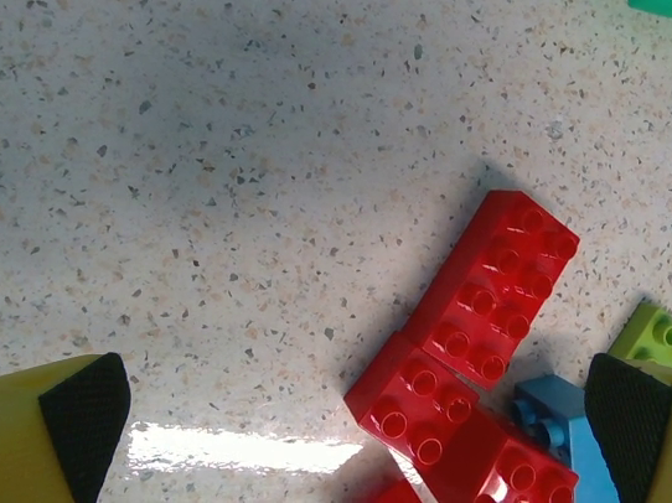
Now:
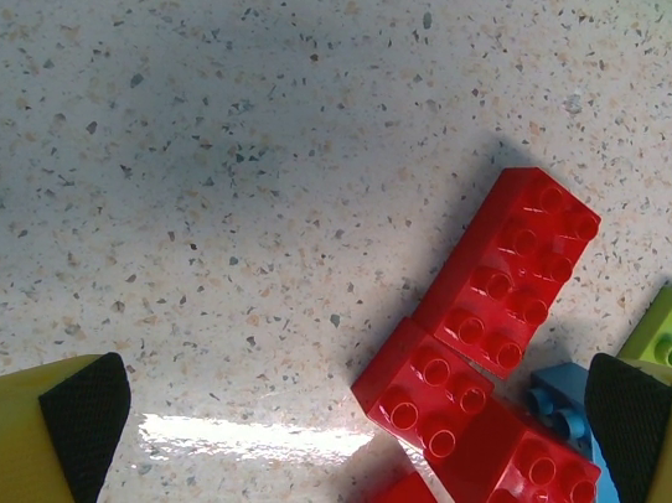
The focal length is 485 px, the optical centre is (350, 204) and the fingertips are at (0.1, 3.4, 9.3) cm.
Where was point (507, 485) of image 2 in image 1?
[490, 491]
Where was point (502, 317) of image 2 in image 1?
[487, 332]
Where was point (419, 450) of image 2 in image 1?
[408, 458]
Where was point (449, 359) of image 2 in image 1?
[436, 371]
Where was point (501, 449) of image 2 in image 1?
[485, 456]
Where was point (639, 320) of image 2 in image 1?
[617, 334]
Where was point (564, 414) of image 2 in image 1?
[545, 424]
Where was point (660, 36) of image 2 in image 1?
[636, 67]
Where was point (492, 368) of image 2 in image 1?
[477, 380]
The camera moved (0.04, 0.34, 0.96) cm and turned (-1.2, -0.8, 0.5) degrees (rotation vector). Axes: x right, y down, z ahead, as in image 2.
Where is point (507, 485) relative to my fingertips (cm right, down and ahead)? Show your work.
Match in image 1: (490, 491)
Lens distortion: small
Without the rotation = (490, 491) rotated by (1.2, 0.8, -0.5) degrees = (498, 477)
Shift in x = 498 - 507 = -9 px, too small to triangulate
Depth by eye ≈ 13.6 cm
Right of the camera ≈ 4.5 cm
Down from the camera ≈ 8.0 cm
Offset = (right, down, depth) - fingertips = (4.5, 8.0, 13.6) - (0.1, 3.4, 9.3) = (4.4, 4.6, 4.3) cm
If I closed now, would that point be between the fingertips? no
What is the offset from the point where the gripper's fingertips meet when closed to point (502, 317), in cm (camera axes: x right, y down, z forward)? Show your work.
Match in image 1: (487, 332)
Lens distortion: small
Without the rotation = (487, 332) rotated by (1.2, 0.8, -0.5) degrees = (495, 320)
Shift in x = 495 - 502 = -7 px, too small to triangulate
Depth by eye ≈ 15.4 cm
Right of the camera = (x - centre x) · depth / focal length = (502 - 350) · 15.4 / 485 = 4.8 cm
Down from the camera = (y - centre y) · depth / focal length = (317 - 204) · 15.4 / 485 = 3.6 cm
Offset = (right, down, depth) - fingertips = (4.8, 3.6, 15.4) - (0.1, 3.4, 9.3) = (4.7, 0.2, 6.1) cm
If I closed now, would that point be between the fingertips? no
